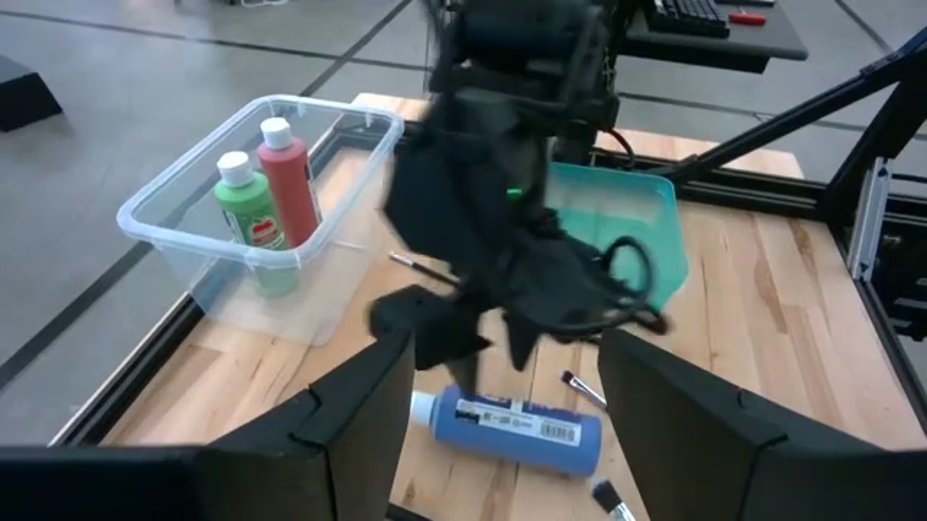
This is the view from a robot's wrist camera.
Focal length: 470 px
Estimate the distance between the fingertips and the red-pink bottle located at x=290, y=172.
17.0 in.
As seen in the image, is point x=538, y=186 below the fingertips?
No.
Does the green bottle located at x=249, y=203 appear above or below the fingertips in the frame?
Above.
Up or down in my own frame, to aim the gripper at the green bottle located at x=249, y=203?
Down.
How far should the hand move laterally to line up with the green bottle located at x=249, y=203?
Left 8.5 in.
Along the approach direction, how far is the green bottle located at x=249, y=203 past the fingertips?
13.2 in.
